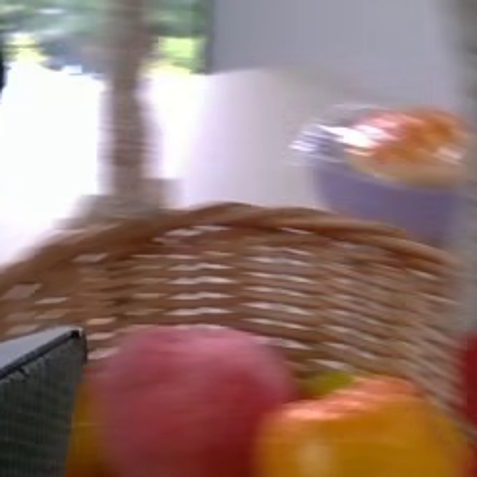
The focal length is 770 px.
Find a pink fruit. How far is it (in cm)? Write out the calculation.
Location: (186, 392)
Edges: (99, 419), (263, 419)
Size in the image = 263 - 99 = 164 px
Physical size: about 4.9 cm
Depth = focal length * physical size / size in the image = 770 * 4.9 / 164 = 23.0 cm
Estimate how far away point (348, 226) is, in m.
0.290
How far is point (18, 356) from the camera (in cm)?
8.4
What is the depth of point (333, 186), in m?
0.492
